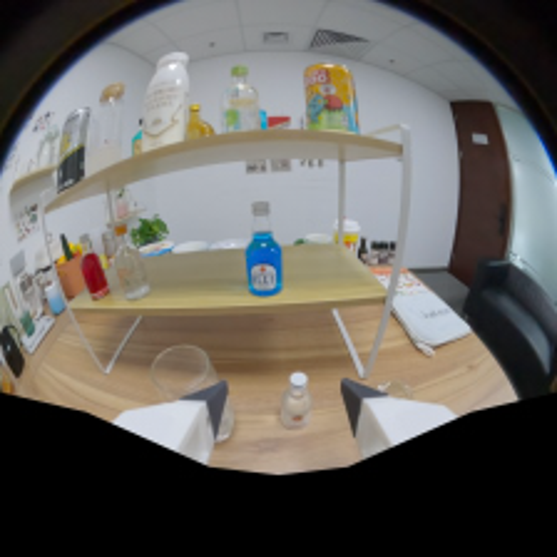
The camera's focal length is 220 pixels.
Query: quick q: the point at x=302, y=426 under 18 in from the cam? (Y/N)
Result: Y
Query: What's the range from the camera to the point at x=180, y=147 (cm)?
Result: The point at x=180, y=147 sits about 14.9 cm away.
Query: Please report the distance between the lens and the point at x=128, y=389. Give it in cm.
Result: Roughly 27.2 cm.
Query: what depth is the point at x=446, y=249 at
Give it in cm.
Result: 223.3 cm from the camera.
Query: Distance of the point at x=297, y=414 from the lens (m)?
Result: Looks like 0.215 m.
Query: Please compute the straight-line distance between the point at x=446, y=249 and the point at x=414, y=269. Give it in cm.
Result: Around 62.6 cm, point to point.
